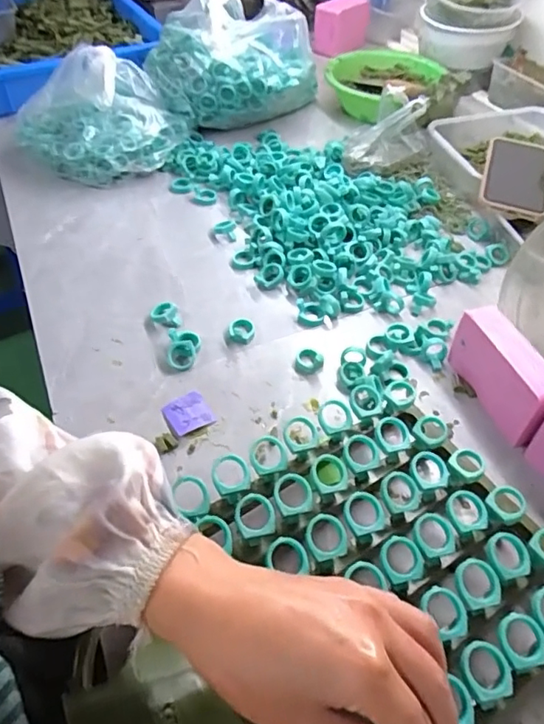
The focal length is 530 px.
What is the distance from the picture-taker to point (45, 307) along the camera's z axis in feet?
1.858

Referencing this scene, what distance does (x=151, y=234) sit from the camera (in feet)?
2.190

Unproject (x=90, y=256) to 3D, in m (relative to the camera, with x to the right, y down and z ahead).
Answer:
(-0.219, -0.128, 0.631)

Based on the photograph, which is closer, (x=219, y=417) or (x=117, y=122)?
(x=219, y=417)

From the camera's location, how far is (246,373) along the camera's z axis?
1.724 feet

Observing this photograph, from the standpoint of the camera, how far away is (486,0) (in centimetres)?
81.6

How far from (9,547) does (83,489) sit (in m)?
0.047

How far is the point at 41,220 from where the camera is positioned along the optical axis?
688 millimetres

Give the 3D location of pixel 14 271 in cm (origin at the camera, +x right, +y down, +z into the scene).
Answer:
(-76.6, -27.1, 155.4)

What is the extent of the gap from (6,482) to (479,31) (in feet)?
3.157

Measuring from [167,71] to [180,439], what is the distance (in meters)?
0.590

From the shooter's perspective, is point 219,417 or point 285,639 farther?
point 219,417

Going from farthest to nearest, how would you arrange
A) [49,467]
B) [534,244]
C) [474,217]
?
[474,217] > [534,244] > [49,467]

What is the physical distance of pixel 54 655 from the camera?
417 mm

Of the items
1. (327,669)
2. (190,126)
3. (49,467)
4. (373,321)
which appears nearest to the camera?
(327,669)

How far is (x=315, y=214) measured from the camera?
63.3 cm

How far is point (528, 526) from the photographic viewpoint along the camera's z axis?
410 millimetres

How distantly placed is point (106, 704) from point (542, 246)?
463 millimetres

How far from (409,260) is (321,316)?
140 mm

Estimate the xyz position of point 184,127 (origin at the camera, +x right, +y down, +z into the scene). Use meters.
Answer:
(-0.132, -0.354, 0.772)

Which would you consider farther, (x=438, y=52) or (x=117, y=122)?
(x=438, y=52)

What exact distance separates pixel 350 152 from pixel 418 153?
96 mm

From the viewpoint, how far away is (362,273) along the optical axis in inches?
24.07
